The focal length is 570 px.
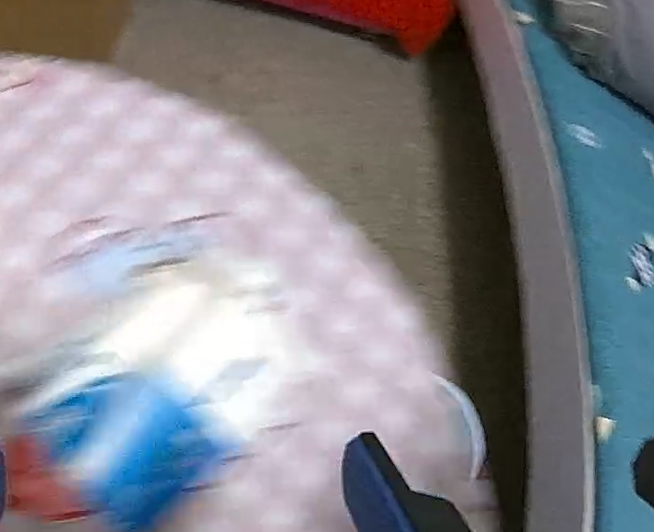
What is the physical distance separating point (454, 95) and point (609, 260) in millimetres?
810

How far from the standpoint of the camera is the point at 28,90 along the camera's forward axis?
267 millimetres

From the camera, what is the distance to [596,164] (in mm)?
950

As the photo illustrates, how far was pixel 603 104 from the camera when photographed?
3.473 ft

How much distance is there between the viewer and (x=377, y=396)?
0.276 meters

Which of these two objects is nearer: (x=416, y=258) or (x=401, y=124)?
(x=416, y=258)

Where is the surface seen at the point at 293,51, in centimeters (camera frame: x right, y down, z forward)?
(-6.2, -53.1, 134.5)

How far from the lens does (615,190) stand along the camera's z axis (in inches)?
37.31

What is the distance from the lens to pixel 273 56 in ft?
4.304

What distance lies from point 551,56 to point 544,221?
1.220 ft

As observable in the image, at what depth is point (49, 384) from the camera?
0.712 feet

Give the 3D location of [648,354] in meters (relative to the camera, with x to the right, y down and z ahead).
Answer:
(0.541, 0.128, 0.817)

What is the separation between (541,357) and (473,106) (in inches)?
34.95

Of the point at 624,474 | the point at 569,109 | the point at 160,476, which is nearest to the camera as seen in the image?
the point at 160,476

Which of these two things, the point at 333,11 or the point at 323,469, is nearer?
the point at 323,469

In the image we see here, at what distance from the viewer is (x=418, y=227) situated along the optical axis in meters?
1.267

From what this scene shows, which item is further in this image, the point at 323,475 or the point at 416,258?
the point at 416,258

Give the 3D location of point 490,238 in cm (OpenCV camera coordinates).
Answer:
(40.3, -6.9, 134.7)

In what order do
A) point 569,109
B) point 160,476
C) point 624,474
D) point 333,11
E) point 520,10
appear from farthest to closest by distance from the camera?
point 333,11, point 520,10, point 569,109, point 624,474, point 160,476

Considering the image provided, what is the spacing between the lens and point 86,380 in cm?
22.0

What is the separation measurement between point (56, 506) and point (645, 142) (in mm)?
1272

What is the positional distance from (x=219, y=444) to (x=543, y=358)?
0.761m

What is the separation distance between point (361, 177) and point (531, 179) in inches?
16.12
